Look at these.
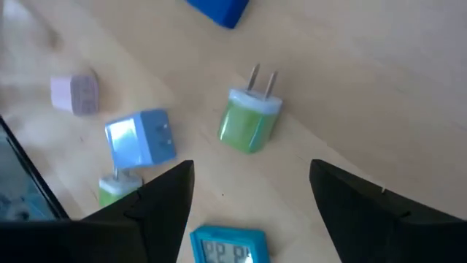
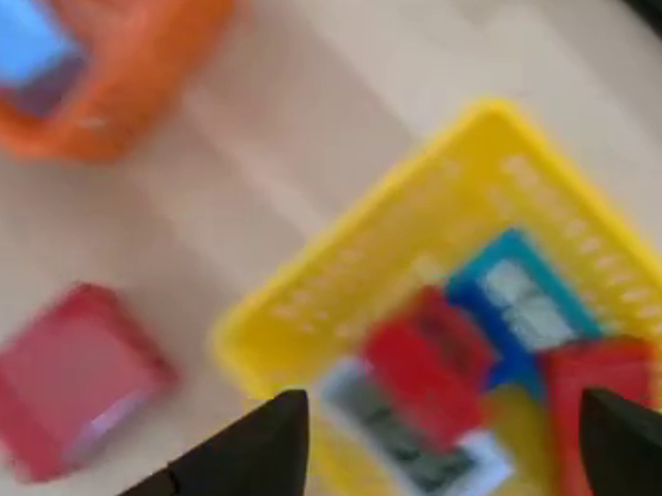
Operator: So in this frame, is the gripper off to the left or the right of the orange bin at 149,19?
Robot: right
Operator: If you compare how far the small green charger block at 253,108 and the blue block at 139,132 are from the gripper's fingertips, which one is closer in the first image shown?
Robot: small green charger block
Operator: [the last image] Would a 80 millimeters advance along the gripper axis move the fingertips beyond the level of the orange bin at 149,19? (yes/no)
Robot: no
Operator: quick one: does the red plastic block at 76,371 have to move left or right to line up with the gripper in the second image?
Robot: right
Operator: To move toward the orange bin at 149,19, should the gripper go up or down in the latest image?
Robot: up
